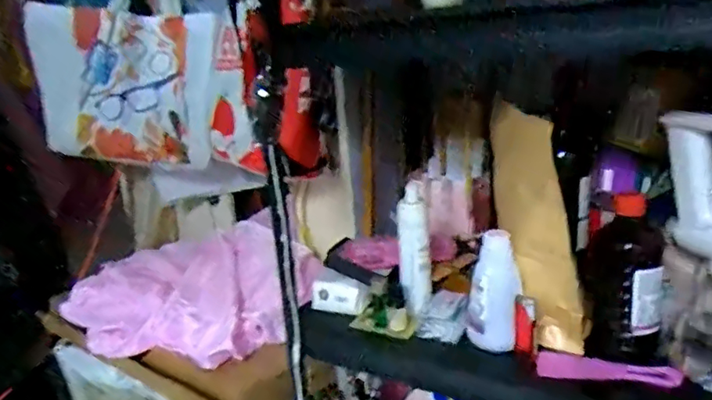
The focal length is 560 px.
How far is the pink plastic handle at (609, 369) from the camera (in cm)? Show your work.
Opposite edges: (535, 362), (682, 382)
Actual size ≈ 16.1 cm
Size in pixels = √((682 - 535)² + (382 - 362)²) = 148 px
Depth = focal length × actual size / size in pixels = 560 × 16.1 / 148 = 60.9 cm
